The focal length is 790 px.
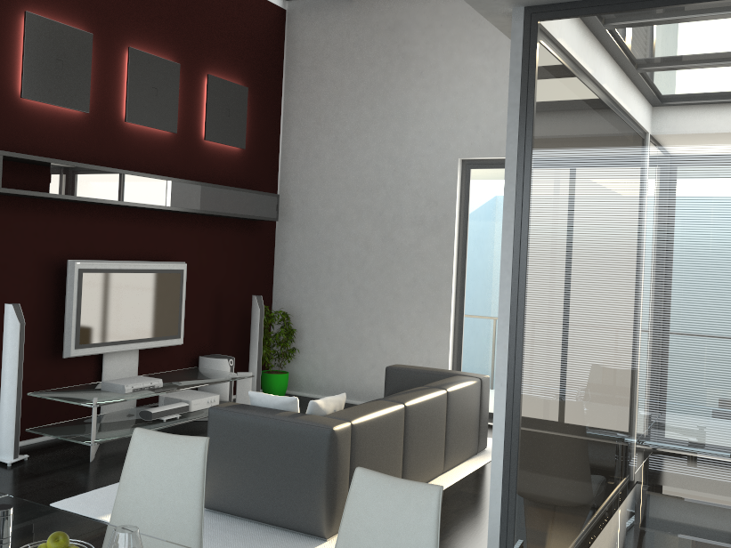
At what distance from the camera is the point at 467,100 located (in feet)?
26.8

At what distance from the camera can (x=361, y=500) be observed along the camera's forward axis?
2.52 m

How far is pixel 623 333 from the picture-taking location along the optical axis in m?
3.06

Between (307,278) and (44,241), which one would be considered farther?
(307,278)

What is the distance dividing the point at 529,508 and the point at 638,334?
83cm

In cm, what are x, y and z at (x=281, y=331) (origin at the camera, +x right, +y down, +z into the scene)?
(-92, 63, 866)

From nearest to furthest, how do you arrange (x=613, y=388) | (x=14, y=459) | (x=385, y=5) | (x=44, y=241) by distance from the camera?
(x=613, y=388), (x=14, y=459), (x=44, y=241), (x=385, y=5)

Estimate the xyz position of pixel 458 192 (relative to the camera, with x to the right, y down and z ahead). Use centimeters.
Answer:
(96, -85, 824)

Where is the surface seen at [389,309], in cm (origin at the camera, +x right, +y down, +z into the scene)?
(26, 38, 858)

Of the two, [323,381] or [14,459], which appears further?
[323,381]

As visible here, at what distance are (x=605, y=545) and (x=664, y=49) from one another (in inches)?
75.0

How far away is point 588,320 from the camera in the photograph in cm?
312

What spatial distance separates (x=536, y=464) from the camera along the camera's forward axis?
3219mm

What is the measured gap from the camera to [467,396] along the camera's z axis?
6.41 meters

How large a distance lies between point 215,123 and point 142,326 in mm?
2308

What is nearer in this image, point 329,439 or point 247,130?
point 329,439

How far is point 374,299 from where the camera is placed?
867 cm

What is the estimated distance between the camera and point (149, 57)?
23.6ft

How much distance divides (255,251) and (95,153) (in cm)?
256

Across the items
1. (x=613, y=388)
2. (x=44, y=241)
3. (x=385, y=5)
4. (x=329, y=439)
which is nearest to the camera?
(x=613, y=388)

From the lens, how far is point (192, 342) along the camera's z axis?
8.07 metres

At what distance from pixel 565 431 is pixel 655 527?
1.52 ft

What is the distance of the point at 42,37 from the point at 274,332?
432 centimetres
